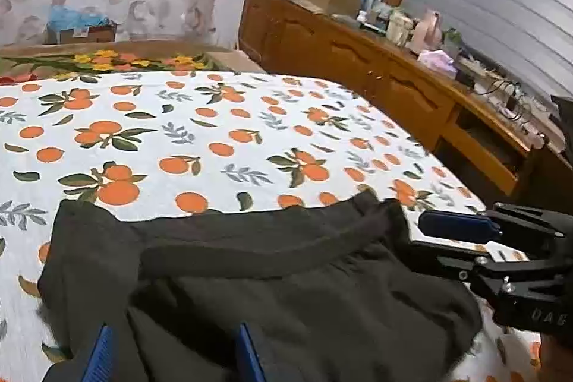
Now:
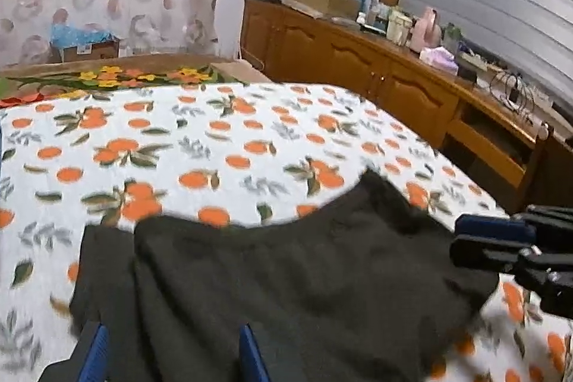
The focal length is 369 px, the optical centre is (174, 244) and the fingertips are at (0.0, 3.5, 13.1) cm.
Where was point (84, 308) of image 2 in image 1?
[52, 289]
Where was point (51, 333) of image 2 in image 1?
[18, 313]
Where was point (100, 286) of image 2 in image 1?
[71, 267]
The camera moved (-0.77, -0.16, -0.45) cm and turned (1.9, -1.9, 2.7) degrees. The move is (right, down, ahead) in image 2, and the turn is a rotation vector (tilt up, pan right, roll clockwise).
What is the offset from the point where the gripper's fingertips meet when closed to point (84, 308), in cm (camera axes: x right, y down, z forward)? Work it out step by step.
Same point in image 1: (52, 289)
Lens distortion: too large to triangulate
Depth by eye ~ 16.6 cm
Right of the camera ~ -4.2 cm
Down from the camera ~ 3.0 cm
From the fingertips = (right, down, depth) - fingertips = (-4.2, 3.0, 16.6) - (0.0, 3.5, 13.1) = (-4.2, -0.5, 3.5) cm
If I closed now, would that point be between the fingertips? no
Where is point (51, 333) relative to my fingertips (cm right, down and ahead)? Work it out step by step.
Same point in image 1: (18, 313)
Lens distortion: too large to triangulate
Depth by eye ~ 16.6 cm
Right of the camera ~ -5.9 cm
Down from the camera ~ 4.3 cm
From the fingertips = (right, down, depth) - fingertips = (-5.9, 4.3, 16.6) - (0.0, 3.5, 13.1) = (-5.9, 0.8, 3.5) cm
If I closed now, would that point be between the fingertips? no
